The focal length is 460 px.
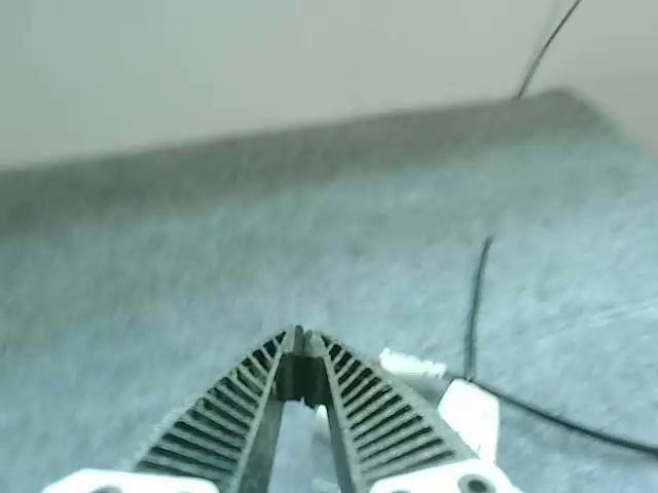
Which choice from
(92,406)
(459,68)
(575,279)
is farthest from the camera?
(459,68)

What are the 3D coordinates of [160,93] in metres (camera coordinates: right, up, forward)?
(-0.168, 0.144, 0.433)

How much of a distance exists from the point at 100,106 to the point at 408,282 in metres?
0.32

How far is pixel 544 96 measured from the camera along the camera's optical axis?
0.57m

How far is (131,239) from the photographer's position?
360mm

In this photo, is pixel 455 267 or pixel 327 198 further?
pixel 327 198

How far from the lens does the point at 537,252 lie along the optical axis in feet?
1.22

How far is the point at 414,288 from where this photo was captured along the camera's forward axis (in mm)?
337

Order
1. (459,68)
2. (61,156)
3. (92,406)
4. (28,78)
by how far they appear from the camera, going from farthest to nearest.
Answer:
(459,68), (61,156), (28,78), (92,406)

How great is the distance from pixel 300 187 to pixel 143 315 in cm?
17.7

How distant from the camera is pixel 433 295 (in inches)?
13.09

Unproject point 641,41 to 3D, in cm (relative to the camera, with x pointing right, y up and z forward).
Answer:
(35.4, 24.4, 54.5)

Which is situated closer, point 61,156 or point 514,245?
point 514,245

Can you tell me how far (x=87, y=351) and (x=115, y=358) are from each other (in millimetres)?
19

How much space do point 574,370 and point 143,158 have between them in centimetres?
40.0

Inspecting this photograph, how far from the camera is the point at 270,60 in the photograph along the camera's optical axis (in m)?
0.44

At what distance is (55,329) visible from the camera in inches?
11.72

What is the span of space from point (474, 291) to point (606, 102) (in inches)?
16.33

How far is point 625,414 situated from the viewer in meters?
0.27

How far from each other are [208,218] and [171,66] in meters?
0.15

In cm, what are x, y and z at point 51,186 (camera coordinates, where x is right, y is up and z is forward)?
(-25.1, 5.4, 40.4)

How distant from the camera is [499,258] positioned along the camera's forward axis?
14.32 inches

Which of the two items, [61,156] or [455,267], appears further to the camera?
[61,156]
